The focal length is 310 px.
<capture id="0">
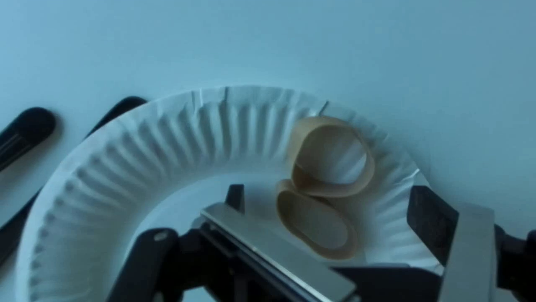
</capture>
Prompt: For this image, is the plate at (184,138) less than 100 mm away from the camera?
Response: No

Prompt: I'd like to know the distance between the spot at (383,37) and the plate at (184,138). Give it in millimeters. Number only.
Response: 109

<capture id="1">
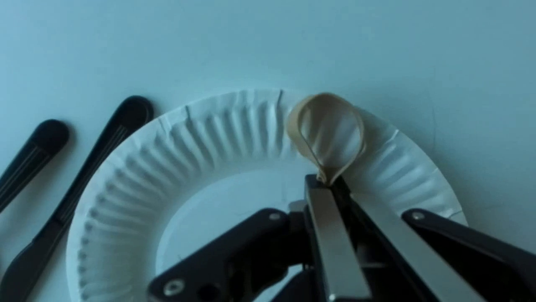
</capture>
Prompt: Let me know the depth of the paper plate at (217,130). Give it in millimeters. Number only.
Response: 151

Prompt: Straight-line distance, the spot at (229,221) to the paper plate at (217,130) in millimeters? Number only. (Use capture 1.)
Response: 56

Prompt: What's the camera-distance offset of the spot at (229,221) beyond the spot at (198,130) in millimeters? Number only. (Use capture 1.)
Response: 26

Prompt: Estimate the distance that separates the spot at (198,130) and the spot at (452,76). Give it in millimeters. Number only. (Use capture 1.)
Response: 130

